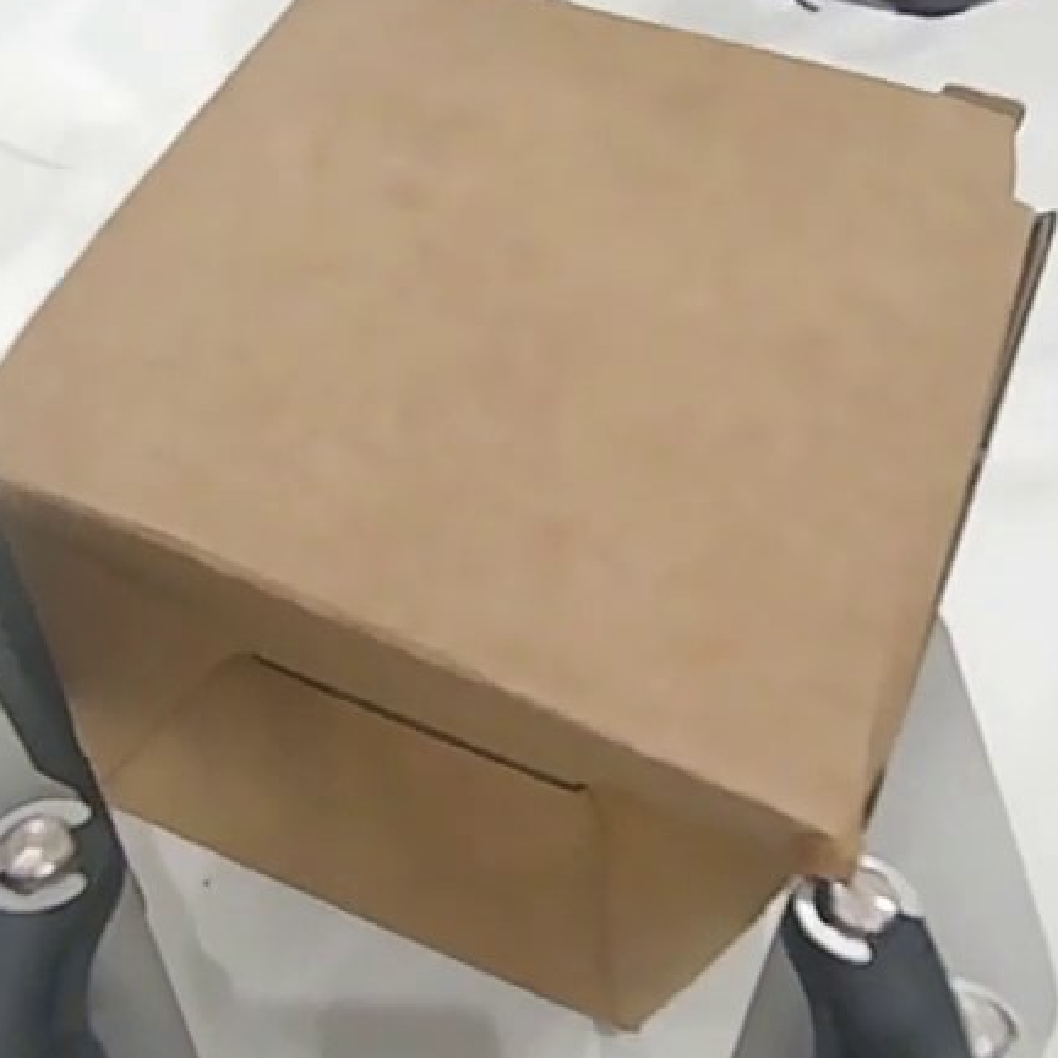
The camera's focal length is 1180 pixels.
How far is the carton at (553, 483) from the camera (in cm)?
10.3
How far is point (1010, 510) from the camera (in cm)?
21.5
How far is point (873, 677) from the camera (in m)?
0.09
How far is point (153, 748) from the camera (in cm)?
13.0
